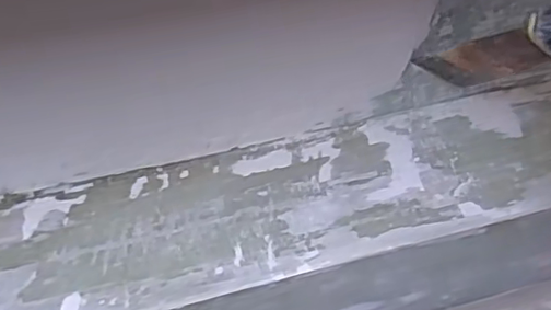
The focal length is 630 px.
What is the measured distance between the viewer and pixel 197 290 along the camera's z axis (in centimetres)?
30.2

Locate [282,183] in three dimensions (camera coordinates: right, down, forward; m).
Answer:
(0.005, 0.014, 0.339)

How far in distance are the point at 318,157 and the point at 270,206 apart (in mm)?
41

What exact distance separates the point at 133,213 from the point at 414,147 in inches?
5.97

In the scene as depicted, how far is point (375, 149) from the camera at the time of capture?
34.7 cm

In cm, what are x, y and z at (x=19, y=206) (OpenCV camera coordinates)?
(-12.9, 2.5, 34.9)

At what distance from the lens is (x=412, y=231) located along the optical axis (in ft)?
1.010

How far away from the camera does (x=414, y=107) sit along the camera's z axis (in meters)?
0.360

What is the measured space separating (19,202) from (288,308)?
0.493 feet

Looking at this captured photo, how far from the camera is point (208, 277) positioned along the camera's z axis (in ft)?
1.002

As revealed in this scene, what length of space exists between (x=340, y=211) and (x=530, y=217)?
0.097 metres

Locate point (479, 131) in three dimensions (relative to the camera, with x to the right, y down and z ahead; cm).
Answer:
(11.6, -1.3, 34.7)

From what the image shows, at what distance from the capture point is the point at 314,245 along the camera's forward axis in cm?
30.9

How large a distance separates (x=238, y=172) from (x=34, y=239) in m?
0.103

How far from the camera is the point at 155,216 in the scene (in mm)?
334

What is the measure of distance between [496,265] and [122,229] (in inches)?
7.76

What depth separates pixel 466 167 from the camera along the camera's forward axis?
0.331 meters

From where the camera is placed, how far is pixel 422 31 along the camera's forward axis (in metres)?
0.322
